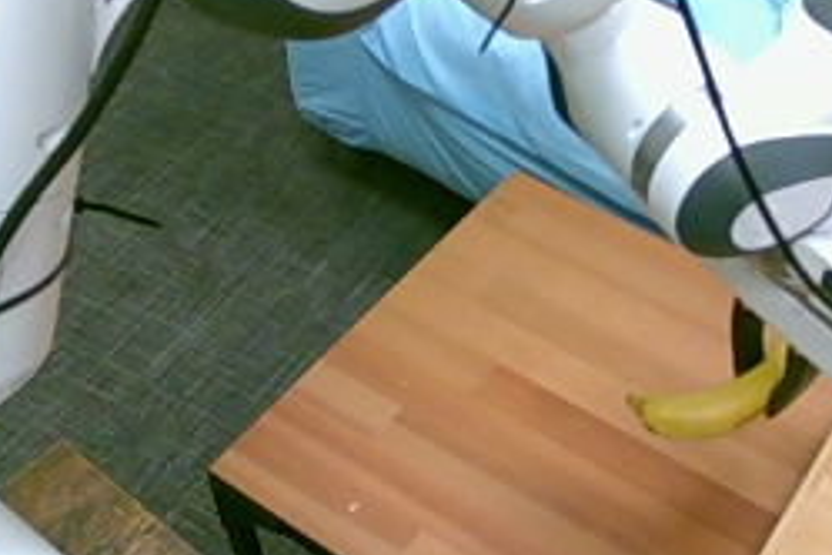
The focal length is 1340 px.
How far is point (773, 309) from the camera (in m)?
0.924
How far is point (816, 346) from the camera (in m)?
0.900
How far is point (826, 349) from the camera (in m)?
0.892
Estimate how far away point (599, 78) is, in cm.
78.8
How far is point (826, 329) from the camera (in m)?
0.883
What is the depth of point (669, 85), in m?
0.768
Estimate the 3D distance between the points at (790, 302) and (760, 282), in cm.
2.9
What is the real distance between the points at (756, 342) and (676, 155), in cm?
27.4
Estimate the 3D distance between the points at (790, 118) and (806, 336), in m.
0.214
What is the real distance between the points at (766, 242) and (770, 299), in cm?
17.0
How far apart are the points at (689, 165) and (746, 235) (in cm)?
5.1
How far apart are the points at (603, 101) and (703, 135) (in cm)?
7.4
